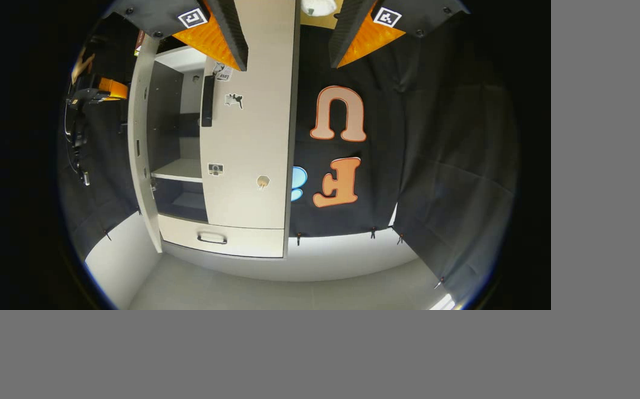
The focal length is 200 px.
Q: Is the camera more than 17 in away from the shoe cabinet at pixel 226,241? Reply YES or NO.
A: YES
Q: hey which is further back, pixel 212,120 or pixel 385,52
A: pixel 385,52
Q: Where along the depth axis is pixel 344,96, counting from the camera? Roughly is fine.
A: 41 in
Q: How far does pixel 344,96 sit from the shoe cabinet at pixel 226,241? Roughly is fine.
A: 40 in
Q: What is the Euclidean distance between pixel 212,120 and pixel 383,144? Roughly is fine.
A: 44 in
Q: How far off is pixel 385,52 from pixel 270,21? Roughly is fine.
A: 42 in
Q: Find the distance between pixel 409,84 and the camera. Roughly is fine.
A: 42 in
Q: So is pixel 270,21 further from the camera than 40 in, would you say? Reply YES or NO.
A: NO
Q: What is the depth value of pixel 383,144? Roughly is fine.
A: 45 in
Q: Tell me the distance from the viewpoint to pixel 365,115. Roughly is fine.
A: 43 in
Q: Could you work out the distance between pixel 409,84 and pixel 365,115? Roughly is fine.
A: 20 in
